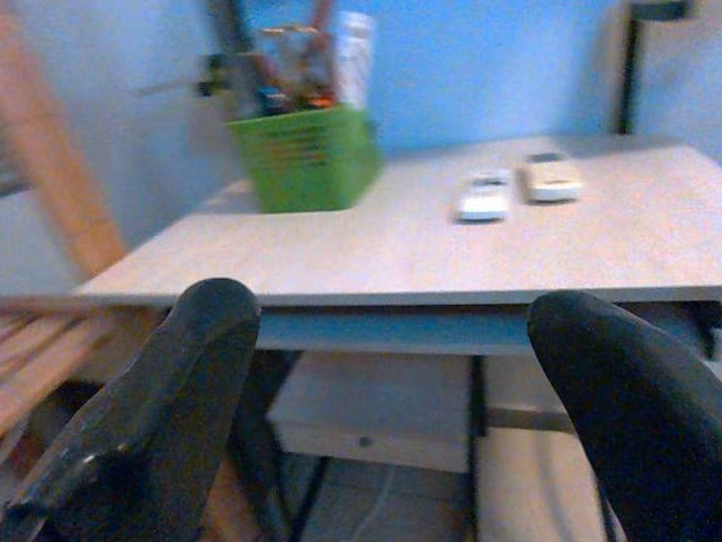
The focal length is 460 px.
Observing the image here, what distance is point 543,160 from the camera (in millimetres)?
531

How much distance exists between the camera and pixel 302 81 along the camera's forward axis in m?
0.519

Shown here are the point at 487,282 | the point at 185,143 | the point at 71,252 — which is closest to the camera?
the point at 487,282

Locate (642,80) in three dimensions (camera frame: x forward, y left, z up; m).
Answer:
(0.620, -0.378, 0.258)

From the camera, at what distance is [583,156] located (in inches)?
22.60

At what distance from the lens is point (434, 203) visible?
0.520 metres

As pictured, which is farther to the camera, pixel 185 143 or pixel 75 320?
pixel 185 143

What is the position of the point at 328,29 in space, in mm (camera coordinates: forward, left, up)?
(518, 41, 272)

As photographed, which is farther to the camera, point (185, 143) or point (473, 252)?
point (185, 143)

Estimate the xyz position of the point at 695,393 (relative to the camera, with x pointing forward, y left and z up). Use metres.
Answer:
(0.062, -0.045, -0.017)

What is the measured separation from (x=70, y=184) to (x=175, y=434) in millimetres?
518

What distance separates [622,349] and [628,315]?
0.036 feet

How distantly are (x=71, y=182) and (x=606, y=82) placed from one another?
680 millimetres

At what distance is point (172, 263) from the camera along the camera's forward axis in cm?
50.4

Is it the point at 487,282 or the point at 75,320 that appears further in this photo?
the point at 75,320

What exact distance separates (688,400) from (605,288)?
1.003ft

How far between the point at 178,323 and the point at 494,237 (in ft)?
1.254

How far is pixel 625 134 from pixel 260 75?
19.30 inches

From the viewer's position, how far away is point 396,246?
0.446 meters

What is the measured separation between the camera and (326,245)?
1.567ft

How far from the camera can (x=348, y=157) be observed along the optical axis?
533 mm

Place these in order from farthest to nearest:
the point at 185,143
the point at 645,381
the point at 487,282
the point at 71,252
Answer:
the point at 185,143, the point at 71,252, the point at 487,282, the point at 645,381

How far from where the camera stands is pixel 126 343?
54.3cm
